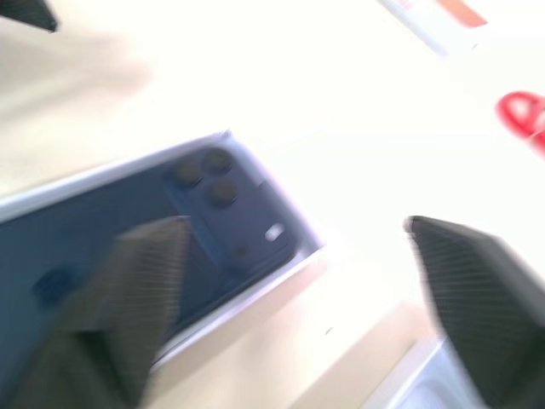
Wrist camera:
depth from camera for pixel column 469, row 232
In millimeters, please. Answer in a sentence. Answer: Pixel column 469, row 232 appears at a camera distance of 79 millimeters.
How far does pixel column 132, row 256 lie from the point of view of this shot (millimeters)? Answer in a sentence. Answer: The camera depth at pixel column 132, row 256 is 69 millimeters.
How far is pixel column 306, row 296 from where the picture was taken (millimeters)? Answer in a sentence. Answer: Seen from the camera, pixel column 306, row 296 lies at a depth of 173 millimeters.
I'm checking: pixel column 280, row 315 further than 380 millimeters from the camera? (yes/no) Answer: No.
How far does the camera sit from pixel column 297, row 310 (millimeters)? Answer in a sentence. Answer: By my estimate, pixel column 297, row 310 is 169 millimeters from the camera.
